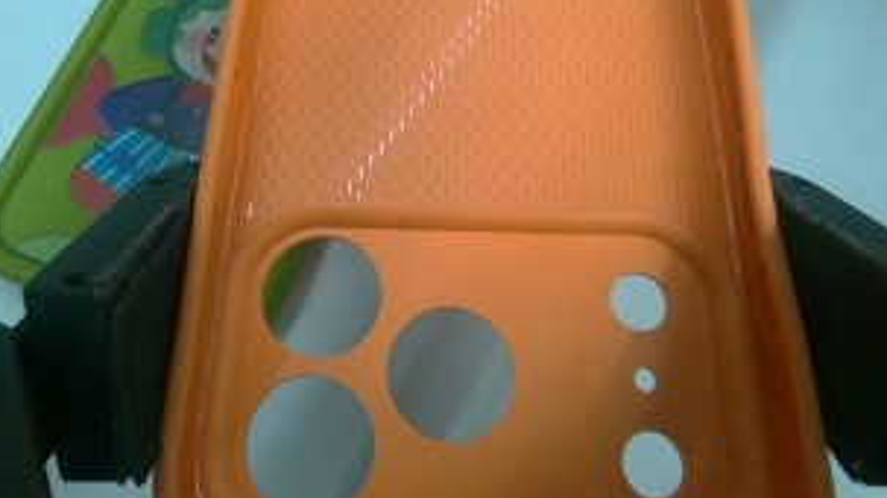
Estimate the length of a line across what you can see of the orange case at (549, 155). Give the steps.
Actual span ≈ 7.0 cm
Opposite edges: (209, 155), (762, 155)
Span in the image = 762 − 209 = 553 px
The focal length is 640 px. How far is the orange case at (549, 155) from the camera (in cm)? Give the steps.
Distance from the camera = focal length × actual span / span in the image = 640 × 7.0 / 553 = 8.1 cm
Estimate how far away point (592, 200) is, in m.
0.084
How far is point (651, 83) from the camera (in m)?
0.090
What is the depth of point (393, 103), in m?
0.090
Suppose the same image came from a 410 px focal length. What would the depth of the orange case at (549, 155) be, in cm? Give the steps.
Distance from the camera = focal length × actual span / span in the image = 410 × 7.0 / 553 = 5.2 cm
